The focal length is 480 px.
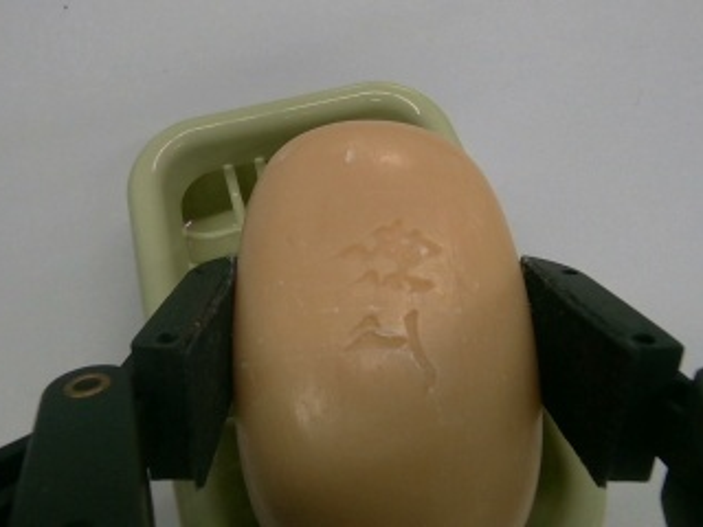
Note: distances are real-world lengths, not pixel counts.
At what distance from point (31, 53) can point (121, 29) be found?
0.03 metres

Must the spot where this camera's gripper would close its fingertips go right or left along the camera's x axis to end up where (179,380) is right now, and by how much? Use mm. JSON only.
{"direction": "left", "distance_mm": 29}

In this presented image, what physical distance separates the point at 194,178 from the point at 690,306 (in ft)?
0.49

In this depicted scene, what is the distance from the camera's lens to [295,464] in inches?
2.77

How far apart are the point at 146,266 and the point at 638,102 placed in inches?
6.84

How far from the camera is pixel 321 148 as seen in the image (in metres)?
0.09

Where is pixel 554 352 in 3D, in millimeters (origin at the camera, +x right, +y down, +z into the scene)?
(35, 15, 84)

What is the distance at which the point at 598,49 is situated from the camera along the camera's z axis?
0.595 ft

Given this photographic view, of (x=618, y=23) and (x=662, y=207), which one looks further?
(x=618, y=23)

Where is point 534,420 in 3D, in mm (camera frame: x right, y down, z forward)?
(31, 27, 82)

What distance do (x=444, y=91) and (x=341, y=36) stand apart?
0.142 feet

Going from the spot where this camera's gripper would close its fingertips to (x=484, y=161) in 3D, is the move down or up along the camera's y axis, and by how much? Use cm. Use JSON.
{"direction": "up", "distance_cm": 4.0}

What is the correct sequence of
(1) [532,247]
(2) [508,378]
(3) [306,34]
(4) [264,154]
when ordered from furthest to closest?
(3) [306,34]
(1) [532,247]
(4) [264,154]
(2) [508,378]

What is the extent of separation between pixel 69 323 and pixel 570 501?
0.13 meters

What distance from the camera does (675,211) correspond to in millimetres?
159

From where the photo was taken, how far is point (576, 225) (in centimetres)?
15.4

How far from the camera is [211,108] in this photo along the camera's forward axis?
0.16 metres

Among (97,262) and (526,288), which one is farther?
(97,262)

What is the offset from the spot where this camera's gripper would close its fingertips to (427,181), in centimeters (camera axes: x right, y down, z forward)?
(0.9, -2.1, -2.6)

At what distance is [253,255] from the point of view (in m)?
0.09

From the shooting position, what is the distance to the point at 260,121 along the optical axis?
0.12m

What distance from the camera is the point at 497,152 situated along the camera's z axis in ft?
0.53

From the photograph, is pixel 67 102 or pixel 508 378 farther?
pixel 67 102

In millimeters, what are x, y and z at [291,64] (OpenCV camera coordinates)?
(-22, -70, 167)

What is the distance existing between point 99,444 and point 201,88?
136 millimetres

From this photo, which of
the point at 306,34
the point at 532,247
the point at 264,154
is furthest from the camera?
the point at 306,34

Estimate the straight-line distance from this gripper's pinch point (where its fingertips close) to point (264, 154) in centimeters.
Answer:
4.8
